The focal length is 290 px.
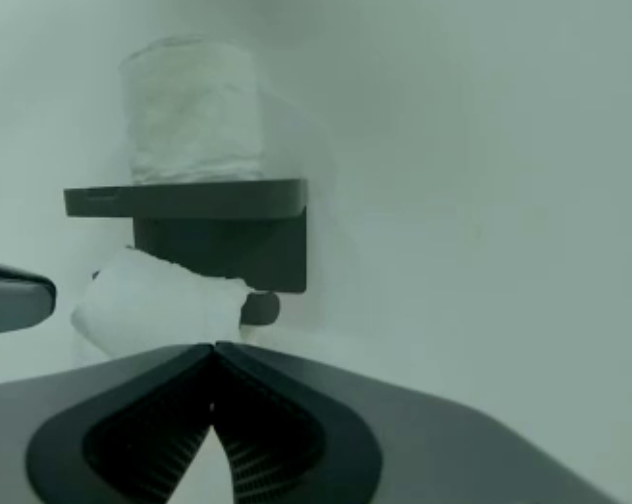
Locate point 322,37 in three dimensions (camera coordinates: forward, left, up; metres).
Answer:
(0.203, -0.016, 0.170)

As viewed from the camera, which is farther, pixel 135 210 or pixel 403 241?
pixel 403 241

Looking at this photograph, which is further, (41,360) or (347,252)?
(41,360)

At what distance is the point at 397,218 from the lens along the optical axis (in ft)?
0.781

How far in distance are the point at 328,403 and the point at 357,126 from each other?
20.2 cm

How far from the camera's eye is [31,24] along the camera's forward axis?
0.590 ft

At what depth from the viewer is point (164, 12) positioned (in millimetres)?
191

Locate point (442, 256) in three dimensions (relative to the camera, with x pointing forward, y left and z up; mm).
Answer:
(245, -102, -5)

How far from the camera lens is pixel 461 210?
23.6cm

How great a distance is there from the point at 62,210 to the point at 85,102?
0.129 metres

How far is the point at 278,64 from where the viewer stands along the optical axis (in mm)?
208

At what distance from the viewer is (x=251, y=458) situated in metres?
0.091

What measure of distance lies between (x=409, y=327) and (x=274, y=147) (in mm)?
189

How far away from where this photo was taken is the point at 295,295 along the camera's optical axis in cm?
25.6

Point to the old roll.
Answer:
[153,293]

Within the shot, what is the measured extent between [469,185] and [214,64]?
0.681 feet

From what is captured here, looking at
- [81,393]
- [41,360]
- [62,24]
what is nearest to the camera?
[81,393]

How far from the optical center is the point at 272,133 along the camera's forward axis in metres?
0.223
